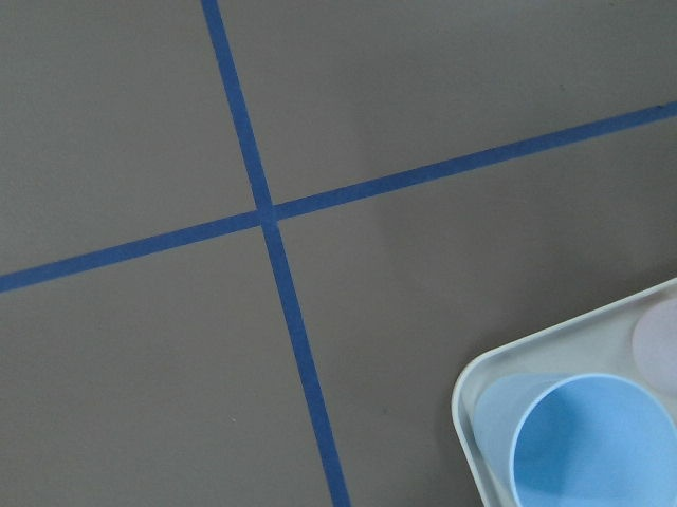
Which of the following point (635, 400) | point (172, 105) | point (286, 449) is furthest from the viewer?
point (172, 105)

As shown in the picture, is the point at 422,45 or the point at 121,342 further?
the point at 422,45

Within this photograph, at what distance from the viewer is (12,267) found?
28.5cm

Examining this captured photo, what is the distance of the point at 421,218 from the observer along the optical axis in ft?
0.989

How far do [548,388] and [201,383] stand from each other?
184 millimetres

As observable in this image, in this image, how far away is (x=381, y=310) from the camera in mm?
293

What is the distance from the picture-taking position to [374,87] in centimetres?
31.0

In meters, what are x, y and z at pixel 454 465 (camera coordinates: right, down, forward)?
(0.067, 0.121, 0.284)

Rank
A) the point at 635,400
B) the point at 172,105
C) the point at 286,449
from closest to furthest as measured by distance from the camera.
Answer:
the point at 635,400
the point at 286,449
the point at 172,105

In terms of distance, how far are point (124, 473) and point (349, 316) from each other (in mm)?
154

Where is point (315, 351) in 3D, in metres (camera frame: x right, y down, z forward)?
(-0.014, 0.056, 0.289)

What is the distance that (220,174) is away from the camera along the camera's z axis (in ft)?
0.978

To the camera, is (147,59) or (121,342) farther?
(147,59)

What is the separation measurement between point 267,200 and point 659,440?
238 mm

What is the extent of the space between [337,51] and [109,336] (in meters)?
0.222

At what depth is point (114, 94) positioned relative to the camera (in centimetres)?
30.1

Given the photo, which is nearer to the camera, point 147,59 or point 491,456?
point 491,456

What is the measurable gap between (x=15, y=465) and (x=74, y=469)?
3.3 cm

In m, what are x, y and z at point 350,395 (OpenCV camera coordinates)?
(0.007, 0.081, 0.287)

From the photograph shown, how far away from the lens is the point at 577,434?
274mm

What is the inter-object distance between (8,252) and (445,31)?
300 mm

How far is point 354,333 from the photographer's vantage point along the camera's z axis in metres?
0.291

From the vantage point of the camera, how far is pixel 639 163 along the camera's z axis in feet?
1.027
